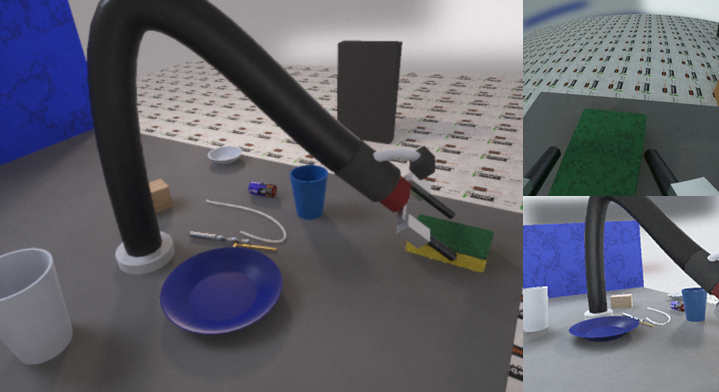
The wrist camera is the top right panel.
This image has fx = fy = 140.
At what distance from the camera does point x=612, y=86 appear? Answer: It's roughly 145.3 cm from the lens.
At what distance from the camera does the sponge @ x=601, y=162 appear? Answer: It's roughly 10.7 cm from the lens.
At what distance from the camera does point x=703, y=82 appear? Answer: It's roughly 138.0 cm from the lens.
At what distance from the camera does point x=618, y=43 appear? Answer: It's roughly 218.9 cm from the lens.
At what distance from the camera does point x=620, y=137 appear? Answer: It's roughly 12.2 cm from the lens.
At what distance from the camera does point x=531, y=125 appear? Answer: It's roughly 17.4 cm from the lens.
